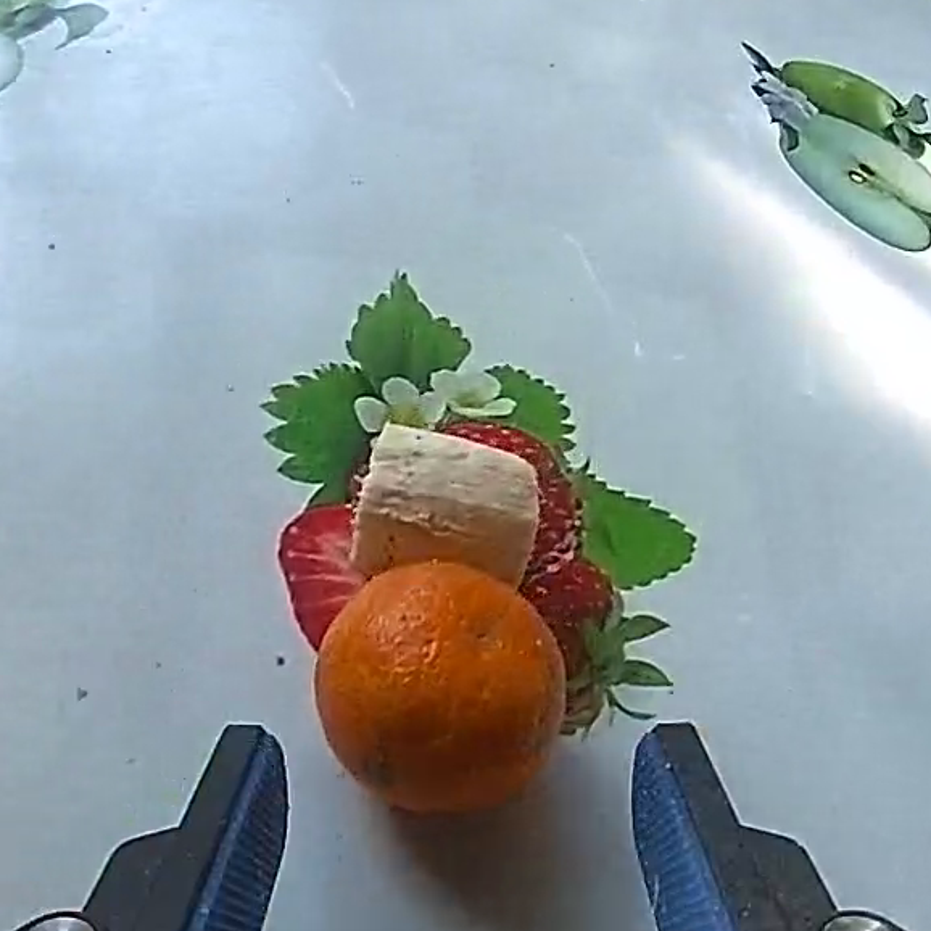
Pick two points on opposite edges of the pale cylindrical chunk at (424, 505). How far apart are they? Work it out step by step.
Physical size ≈ 2.8 cm
Endpoints: (356, 498), (538, 519)
Apparent size = √((538 - 356)² + (519 - 498)²) = 183 px
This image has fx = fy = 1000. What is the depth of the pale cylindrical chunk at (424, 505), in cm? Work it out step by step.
Distance = focal length × physical size / apparent size = 1000 × 2.8 / 183 = 15.3 cm
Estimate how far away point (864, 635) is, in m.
0.182
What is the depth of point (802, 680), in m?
0.174
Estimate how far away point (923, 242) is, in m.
0.256
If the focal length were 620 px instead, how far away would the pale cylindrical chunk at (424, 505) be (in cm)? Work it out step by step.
Distance = focal length × physical size / apparent size = 620 × 2.8 / 183 = 9.5 cm
